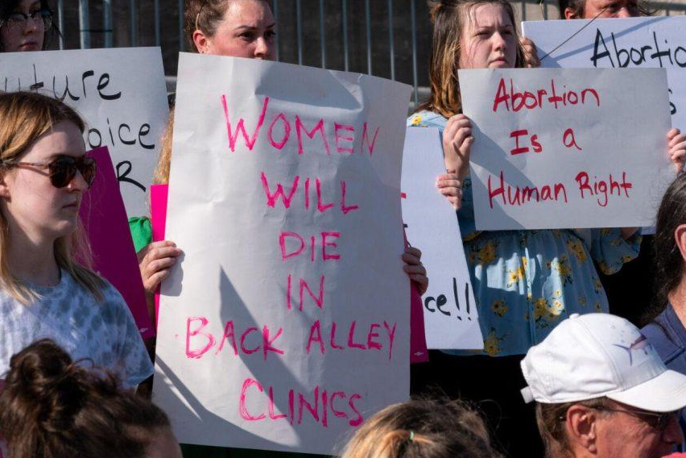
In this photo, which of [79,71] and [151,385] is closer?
[151,385]

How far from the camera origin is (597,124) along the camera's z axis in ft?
33.5

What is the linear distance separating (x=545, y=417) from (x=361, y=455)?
141 centimetres

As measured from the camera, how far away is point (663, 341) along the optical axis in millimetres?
8396

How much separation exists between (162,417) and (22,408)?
0.31 metres

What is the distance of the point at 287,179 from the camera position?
7.80 metres

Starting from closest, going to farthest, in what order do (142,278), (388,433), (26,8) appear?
1. (388,433)
2. (142,278)
3. (26,8)

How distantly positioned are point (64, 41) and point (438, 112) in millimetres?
9262

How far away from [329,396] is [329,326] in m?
0.18

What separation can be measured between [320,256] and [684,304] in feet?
4.24

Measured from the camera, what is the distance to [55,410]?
5.67 m

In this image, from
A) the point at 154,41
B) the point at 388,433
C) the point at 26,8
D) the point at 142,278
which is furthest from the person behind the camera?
the point at 154,41

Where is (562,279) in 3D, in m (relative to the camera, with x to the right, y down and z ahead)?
(0.68, 0.16, 9.64)

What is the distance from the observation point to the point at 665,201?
8836 millimetres

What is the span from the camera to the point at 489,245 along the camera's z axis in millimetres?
9863

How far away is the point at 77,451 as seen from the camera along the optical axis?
5.60 metres

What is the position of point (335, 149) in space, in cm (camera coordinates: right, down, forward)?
(-2, -20, 794)

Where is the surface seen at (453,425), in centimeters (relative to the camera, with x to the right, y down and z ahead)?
(23, 41, 638)

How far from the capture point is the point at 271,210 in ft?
25.3

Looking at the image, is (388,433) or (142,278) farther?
(142,278)

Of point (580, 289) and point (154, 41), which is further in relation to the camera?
point (154, 41)

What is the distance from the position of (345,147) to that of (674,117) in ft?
11.7

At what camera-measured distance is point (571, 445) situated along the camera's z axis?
7470 millimetres
